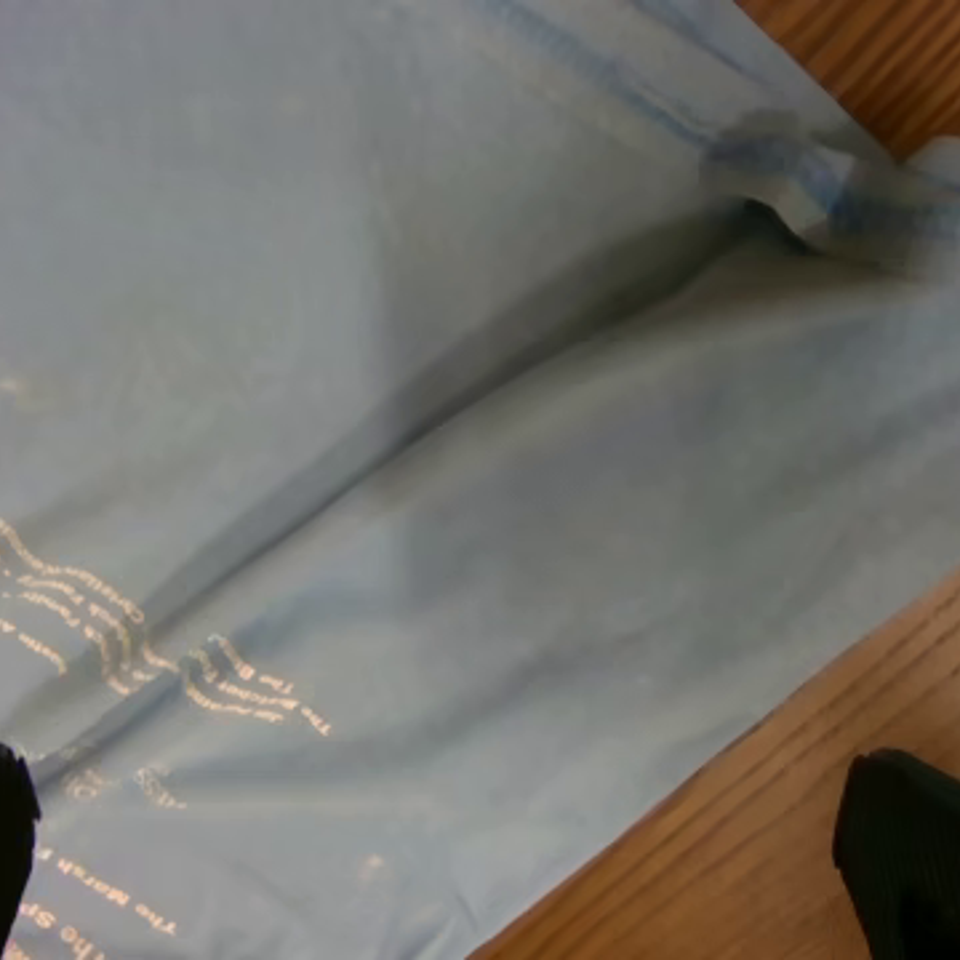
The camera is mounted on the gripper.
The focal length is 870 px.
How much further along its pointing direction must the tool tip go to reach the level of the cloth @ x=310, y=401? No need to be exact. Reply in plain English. The fingertips would draw even with the cloth @ x=310, y=401 after a forward move of 15 centimeters.
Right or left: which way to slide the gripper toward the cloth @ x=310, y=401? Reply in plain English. The lateral correction needed for the cloth @ x=310, y=401 is to the left.
